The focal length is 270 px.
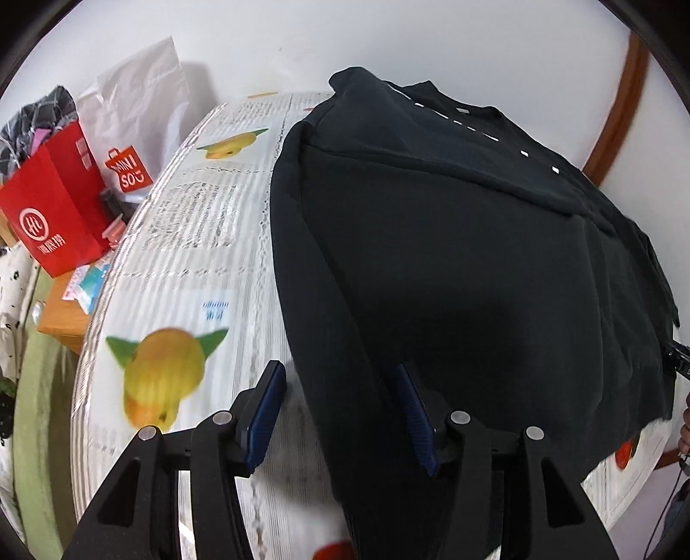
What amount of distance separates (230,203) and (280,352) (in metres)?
0.129

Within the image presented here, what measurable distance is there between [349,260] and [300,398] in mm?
82

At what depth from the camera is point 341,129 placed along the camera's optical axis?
0.760 feet

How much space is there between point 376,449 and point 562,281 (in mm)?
195

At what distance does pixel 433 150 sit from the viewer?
0.232 meters

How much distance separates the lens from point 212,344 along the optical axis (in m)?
0.126

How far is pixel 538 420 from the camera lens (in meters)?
0.108

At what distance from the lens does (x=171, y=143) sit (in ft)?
1.069

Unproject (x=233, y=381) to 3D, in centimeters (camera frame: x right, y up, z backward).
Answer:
(-5.3, -4.3, -11.7)

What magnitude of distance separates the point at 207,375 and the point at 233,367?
0.050ft

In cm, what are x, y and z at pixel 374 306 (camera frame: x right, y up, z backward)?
(1.7, -0.6, -14.1)

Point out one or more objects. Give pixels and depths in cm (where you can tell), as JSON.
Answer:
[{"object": "red bag", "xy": [56, 207]}, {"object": "white bag", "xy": [134, 116]}, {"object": "black sweatshirt", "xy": [453, 259], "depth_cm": 16.0}]

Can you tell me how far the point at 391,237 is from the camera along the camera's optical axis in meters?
0.165

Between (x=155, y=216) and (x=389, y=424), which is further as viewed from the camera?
(x=155, y=216)

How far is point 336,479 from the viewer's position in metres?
0.092

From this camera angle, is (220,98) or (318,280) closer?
(318,280)

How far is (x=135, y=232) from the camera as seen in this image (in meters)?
0.166

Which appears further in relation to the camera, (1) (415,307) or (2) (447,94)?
(2) (447,94)
